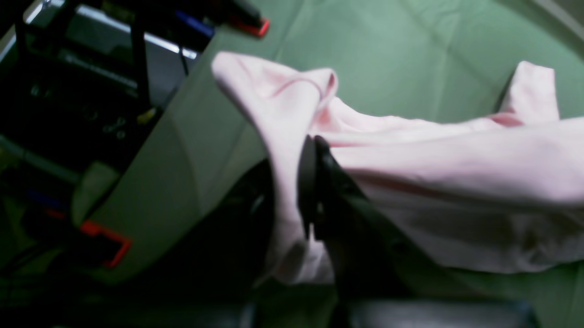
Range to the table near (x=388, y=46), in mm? About 380 mm from the camera.
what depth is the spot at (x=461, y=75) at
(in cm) The camera is 37.4 cm from the spot at (x=461, y=75).
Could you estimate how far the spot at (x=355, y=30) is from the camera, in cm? Around 38.3 cm.
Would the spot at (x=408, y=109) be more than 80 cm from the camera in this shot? no
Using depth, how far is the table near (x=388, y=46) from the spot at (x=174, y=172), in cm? approx 35.5 cm
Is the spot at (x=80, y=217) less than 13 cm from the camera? no
